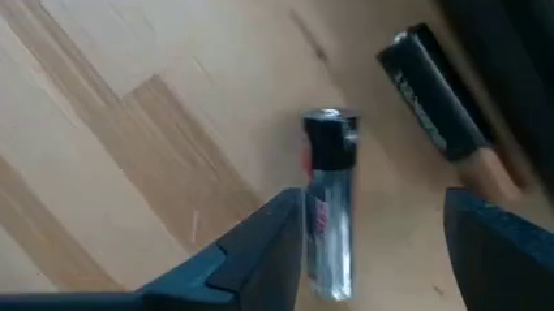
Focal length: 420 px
**Gripper-to-silvery battery at (x=331, y=217) alignment offset, please. Report lengths in inches. Leave out the unit. Positive means right and up.**
(-0.5, -0.2)

**How far laterally do the gripper fingers have to travel to be aligned with the dark battery at (x=437, y=106)? Report lengths in inches. Leave out the unit. Count right as positive.**
0.5

